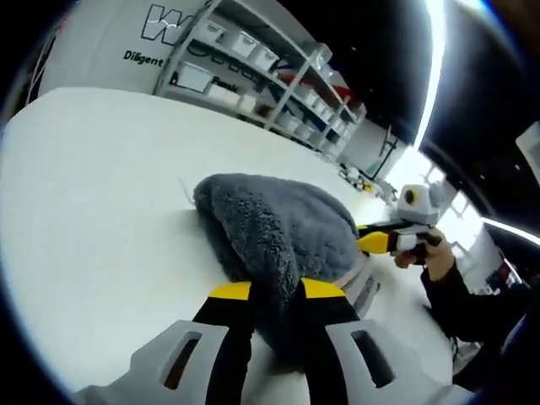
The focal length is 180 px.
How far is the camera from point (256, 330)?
0.10 m

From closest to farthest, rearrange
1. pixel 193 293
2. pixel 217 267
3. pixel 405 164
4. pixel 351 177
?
pixel 193 293
pixel 217 267
pixel 351 177
pixel 405 164

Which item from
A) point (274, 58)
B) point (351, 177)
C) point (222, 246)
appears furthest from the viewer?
point (274, 58)

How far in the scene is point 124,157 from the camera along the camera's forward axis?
0.17 m

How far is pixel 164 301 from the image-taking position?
0.286 feet

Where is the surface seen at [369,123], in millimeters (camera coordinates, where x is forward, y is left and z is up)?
(5059, -3312, 2683)

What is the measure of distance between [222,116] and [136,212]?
71.8cm

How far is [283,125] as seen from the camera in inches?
114.39

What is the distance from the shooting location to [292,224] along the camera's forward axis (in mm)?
136

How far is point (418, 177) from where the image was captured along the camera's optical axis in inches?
165.71

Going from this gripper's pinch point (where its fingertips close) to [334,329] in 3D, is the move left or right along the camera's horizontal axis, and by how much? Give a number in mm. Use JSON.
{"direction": "right", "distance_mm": 30}

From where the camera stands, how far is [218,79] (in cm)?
200.8

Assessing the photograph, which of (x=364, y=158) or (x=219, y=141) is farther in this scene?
(x=364, y=158)

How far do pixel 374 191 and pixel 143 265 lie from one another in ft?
4.88

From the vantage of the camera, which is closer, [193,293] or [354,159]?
[193,293]

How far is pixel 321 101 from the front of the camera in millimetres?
2738

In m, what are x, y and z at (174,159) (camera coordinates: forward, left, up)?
(0.230, 0.145, 0.064)

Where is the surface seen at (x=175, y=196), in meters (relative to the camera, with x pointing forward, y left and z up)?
(0.175, 0.105, 0.007)

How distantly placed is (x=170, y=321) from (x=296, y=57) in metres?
2.93

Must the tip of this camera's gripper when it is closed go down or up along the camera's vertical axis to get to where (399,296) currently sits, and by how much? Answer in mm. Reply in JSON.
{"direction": "down", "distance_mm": 128}

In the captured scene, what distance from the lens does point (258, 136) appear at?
0.71 meters

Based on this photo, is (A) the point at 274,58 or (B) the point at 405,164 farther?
(B) the point at 405,164

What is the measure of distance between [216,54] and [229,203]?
8.532 ft

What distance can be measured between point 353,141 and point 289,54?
13.816ft

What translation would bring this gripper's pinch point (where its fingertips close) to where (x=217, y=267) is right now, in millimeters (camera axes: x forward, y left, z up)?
(11, 43, -3)

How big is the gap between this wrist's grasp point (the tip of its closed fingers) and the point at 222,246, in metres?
0.06

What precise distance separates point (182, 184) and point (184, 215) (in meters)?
0.06
